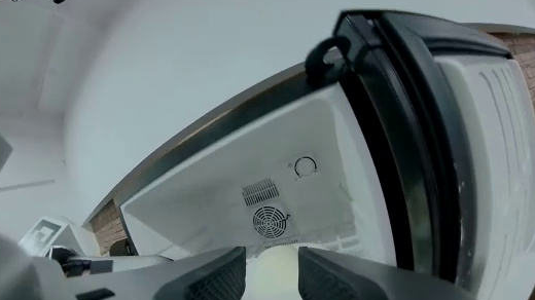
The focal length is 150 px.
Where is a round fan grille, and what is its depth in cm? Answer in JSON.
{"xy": [270, 221], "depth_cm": 34.7}
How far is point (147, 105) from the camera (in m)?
0.533
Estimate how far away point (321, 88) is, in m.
0.105
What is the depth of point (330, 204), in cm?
30.5
